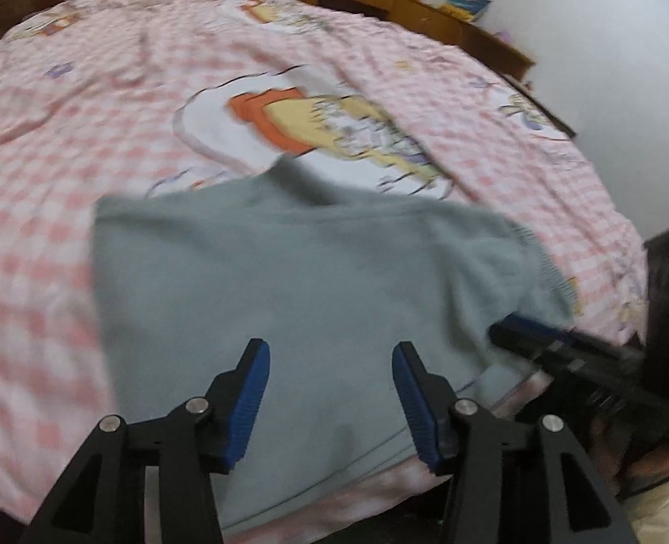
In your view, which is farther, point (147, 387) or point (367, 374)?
point (367, 374)

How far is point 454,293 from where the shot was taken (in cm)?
22.4

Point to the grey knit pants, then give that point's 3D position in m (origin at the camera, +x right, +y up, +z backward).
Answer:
(302, 287), at (-0.018, -0.009, -0.172)

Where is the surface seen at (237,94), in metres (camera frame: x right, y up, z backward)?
(-0.116, 0.212, -0.308)

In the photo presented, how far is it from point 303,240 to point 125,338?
0.379 feet

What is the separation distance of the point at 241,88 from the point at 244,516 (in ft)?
1.381

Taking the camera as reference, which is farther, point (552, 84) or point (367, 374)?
point (552, 84)

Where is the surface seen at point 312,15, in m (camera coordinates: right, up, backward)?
(-0.056, 0.712, -0.627)

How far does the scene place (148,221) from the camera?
142mm

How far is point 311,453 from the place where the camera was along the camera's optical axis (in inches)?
5.32

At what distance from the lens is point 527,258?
0.267 metres

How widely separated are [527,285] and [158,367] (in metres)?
0.297

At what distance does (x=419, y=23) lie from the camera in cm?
170.9

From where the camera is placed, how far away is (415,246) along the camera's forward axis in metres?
0.221

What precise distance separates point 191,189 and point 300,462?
0.606ft

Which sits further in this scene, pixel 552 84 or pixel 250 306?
pixel 552 84

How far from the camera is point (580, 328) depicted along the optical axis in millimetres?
292

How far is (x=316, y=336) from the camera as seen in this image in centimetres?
16.5
